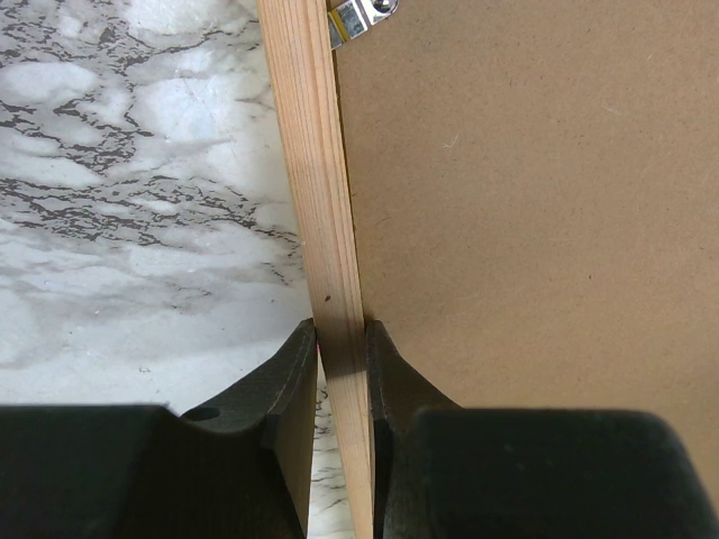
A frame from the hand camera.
How far is pixel [385, 398] from me, looking through this camera, in m?
=> 0.083
Checking: how far is pixel [602, 256] from my camera right now, in m?
=> 0.155
Is pixel [535, 217] or is pixel [47, 136] the farther one from the camera?
=> pixel [535, 217]
How far away from the viewer does pixel [363, 20] sit, in m?
=> 0.111
How far does pixel [302, 446] lie from the point of view of this shot, in m?
=> 0.068
What's the z-distance of pixel [454, 468] from the camera, in m?
=> 0.032
Estimate the true distance between pixel [363, 20] and pixel [454, 468]. Measure in m.
=> 0.112
how far between pixel [47, 136] and pixel [535, 217]
Measure in m.
=> 0.144
